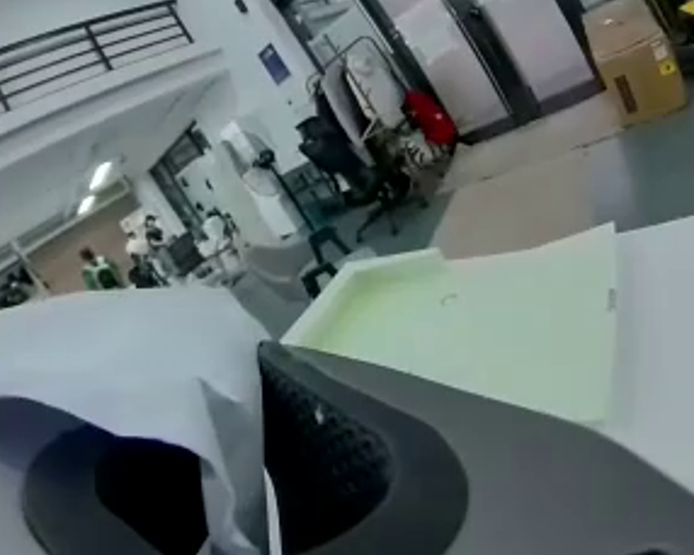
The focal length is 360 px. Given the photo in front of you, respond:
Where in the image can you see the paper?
[47,367]

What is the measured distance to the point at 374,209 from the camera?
3.53 m

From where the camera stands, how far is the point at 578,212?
184.2cm

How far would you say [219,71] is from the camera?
3.92 m

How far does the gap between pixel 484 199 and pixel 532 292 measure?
2211 mm

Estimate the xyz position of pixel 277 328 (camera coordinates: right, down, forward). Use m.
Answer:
(-0.507, 0.395, 2.808)

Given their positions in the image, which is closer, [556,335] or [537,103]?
[556,335]

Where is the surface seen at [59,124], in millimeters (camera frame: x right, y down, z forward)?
(-2747, -1347, 2602)

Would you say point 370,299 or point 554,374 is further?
point 370,299

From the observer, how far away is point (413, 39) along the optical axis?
10.107 feet

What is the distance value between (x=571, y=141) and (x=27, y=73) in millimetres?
5048

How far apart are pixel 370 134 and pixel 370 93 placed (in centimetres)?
37.5

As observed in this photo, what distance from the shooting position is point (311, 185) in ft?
14.72

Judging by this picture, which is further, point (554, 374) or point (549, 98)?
point (549, 98)

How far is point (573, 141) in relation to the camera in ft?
7.89

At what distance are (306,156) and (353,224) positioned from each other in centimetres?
99.0

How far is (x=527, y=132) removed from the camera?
9.837ft

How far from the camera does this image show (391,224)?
304.6 cm
